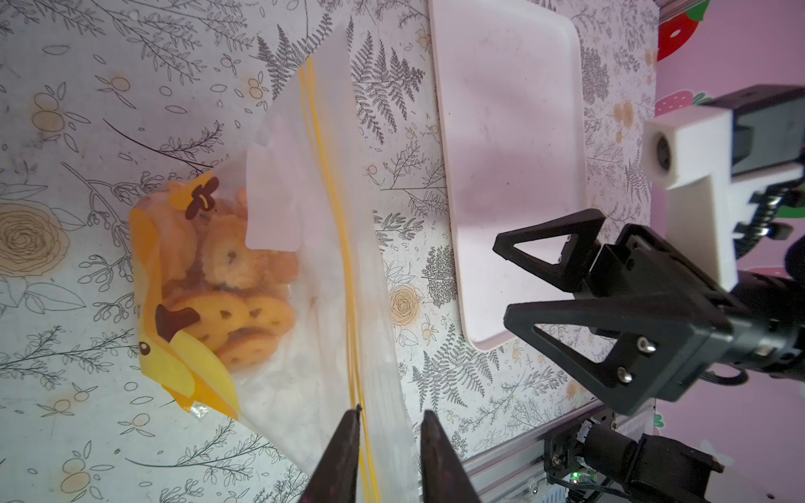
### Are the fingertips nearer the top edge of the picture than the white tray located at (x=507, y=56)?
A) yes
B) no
B) no

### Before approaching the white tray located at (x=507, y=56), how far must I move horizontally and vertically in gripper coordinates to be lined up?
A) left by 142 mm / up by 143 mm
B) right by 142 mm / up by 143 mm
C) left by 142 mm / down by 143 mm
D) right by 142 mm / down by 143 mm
B) right by 142 mm / up by 143 mm

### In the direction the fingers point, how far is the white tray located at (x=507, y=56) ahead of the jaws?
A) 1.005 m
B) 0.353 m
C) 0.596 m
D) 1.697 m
B) 0.353 m

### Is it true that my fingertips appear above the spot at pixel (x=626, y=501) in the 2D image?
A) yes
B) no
A) yes

